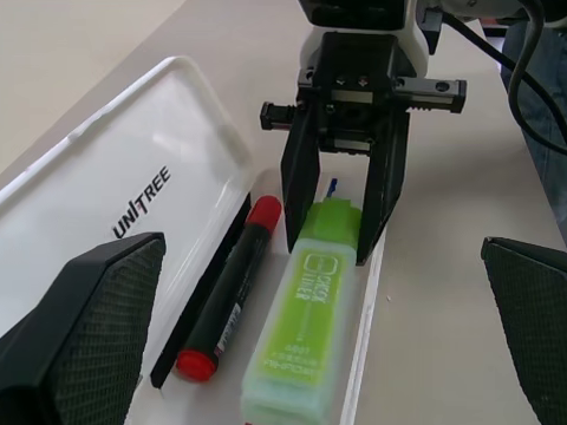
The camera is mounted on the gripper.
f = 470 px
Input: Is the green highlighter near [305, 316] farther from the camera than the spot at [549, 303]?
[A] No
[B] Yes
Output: B
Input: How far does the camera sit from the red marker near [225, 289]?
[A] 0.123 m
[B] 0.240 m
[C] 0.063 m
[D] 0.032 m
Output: B
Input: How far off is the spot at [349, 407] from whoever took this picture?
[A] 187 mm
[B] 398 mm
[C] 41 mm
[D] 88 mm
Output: A
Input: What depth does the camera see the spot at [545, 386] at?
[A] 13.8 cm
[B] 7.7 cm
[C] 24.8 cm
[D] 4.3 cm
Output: B
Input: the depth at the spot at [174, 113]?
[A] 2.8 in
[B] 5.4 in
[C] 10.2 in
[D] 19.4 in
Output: C
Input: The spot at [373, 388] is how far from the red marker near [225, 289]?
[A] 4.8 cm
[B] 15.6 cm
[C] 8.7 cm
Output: C
